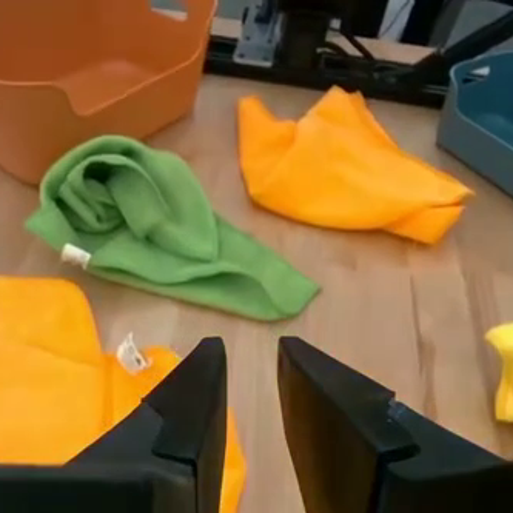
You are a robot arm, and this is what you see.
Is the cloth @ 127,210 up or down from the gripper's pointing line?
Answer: down
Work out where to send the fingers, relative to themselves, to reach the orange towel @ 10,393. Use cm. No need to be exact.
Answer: left by 14, down by 12, forward by 18
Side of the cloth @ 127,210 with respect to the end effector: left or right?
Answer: left
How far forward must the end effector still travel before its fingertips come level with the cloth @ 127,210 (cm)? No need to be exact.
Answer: 30
